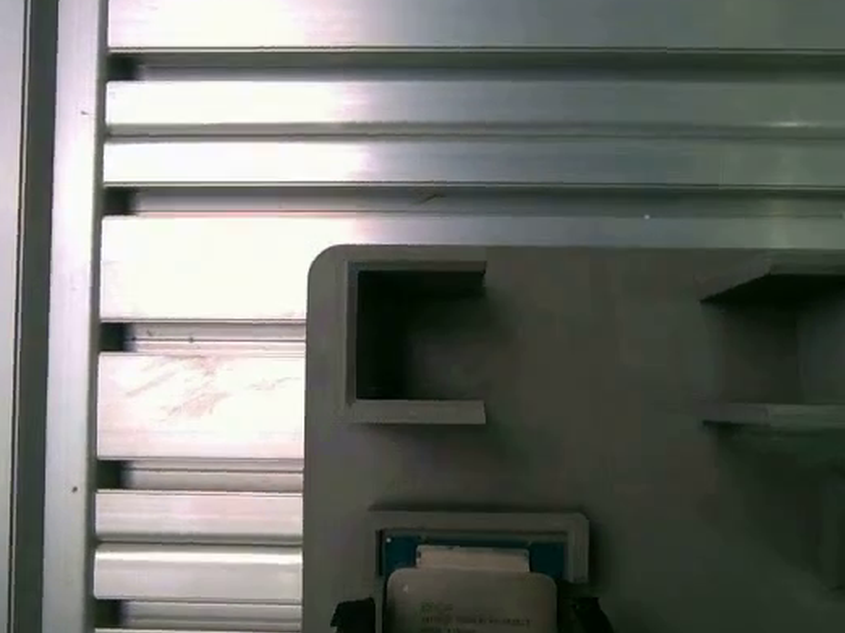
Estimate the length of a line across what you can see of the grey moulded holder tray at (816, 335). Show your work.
Physical size ≈ 3.7 cm
Opposite edges: (813, 256), (813, 429)
Apparent size = 429 - 256 = 173 px
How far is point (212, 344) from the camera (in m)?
0.186
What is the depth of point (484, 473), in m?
0.176
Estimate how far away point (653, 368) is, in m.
0.176
